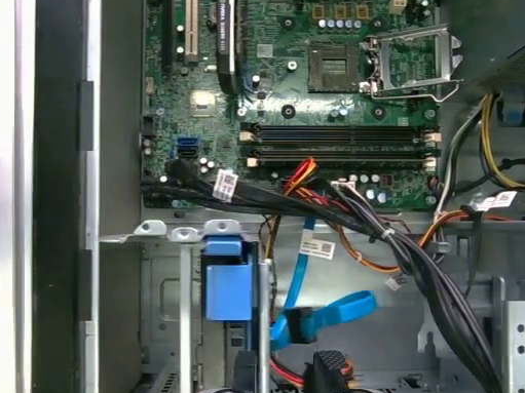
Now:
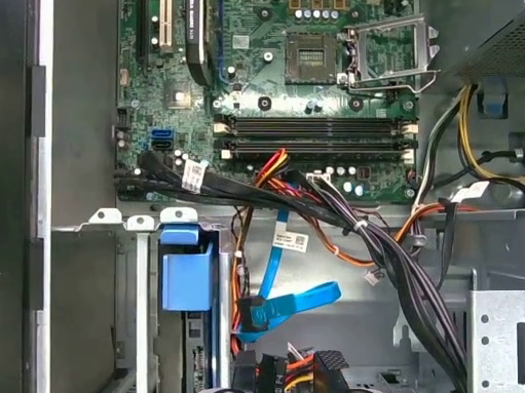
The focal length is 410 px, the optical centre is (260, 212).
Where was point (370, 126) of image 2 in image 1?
[392, 134]
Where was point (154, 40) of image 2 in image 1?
[180, 49]
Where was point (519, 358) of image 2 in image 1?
out of view
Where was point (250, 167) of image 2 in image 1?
[274, 175]
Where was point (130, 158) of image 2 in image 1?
[156, 165]
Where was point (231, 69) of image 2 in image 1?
[256, 77]
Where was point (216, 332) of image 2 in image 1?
[256, 342]
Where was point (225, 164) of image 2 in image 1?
[249, 172]
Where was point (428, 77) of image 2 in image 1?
[451, 86]
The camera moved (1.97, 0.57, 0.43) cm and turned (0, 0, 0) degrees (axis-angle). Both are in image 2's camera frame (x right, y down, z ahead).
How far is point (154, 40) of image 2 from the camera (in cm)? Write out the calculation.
Same point in image 1: (180, 49)
Lens distortion: small
Without the rotation = (180, 49) rotated by (0, 0, 0) degrees = (180, 49)
Disparity in x = 180 - 154 = 26 px
Pixels from centre = 180 - 260 = -80 px
Depth = (focal length * move right - pixels from centre * move ahead) / disparity = (410 * 1.97 - (-80) * 0.43) / 26 = (807.7 - (-34.4)) / 26 = 842.1 / 26 = 32.4 cm
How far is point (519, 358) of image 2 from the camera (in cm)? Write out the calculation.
Same point in image 1: out of view, so can't triangulate
Depth ~ 18.6 cm
